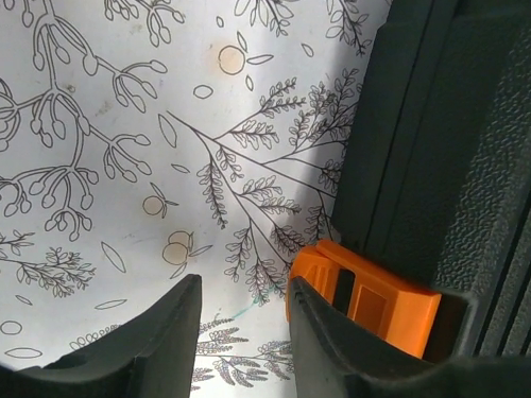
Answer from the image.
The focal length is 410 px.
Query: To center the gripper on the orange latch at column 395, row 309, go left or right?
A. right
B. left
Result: A
